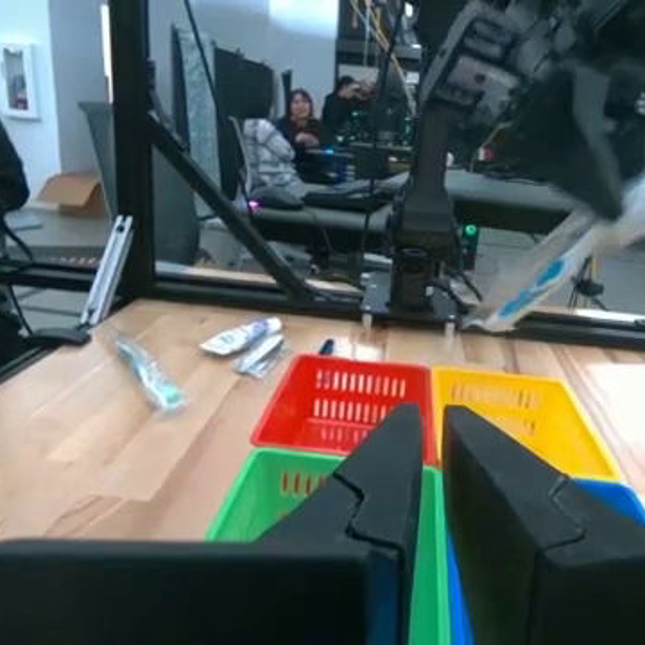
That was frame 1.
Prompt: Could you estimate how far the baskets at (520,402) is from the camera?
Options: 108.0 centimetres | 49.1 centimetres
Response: 49.1 centimetres

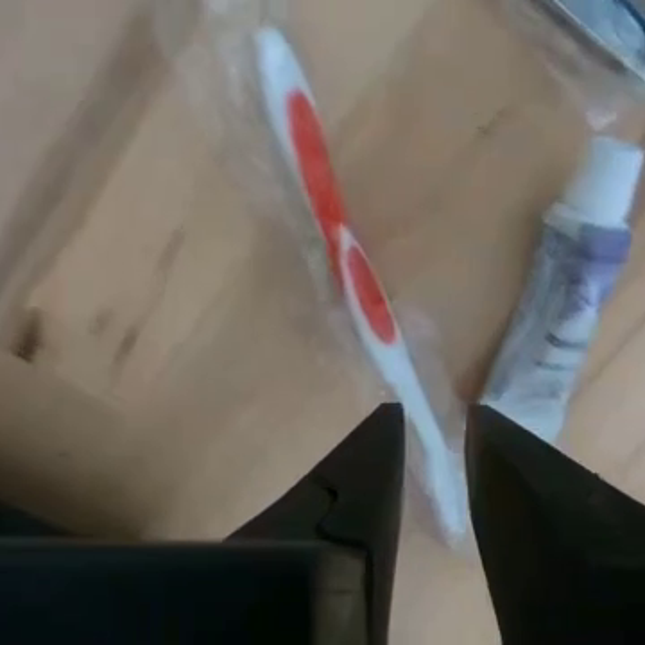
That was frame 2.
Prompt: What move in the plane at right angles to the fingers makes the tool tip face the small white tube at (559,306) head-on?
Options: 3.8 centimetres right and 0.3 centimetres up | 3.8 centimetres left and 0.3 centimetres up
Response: 3.8 centimetres right and 0.3 centimetres up

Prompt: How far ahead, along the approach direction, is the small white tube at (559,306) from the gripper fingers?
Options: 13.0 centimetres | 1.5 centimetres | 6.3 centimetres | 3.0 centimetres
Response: 6.3 centimetres

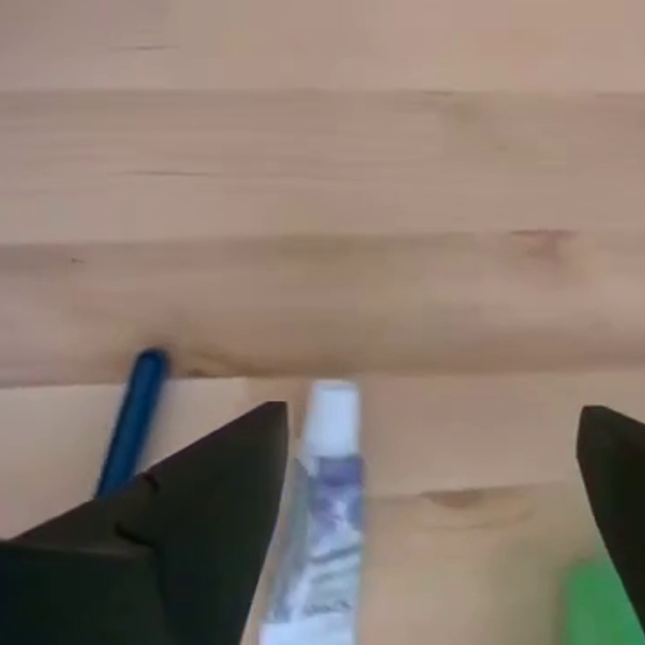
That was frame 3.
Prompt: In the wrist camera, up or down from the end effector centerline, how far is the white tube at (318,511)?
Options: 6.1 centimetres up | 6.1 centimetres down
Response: 6.1 centimetres down

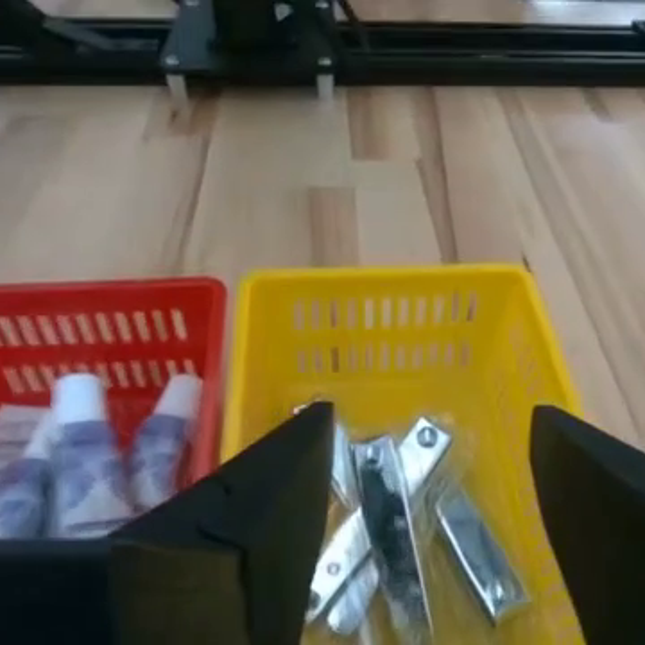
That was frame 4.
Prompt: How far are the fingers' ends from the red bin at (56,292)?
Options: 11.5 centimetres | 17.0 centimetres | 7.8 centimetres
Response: 17.0 centimetres

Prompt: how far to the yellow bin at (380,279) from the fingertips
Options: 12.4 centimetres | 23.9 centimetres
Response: 12.4 centimetres

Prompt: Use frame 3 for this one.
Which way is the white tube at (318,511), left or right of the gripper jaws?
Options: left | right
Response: left

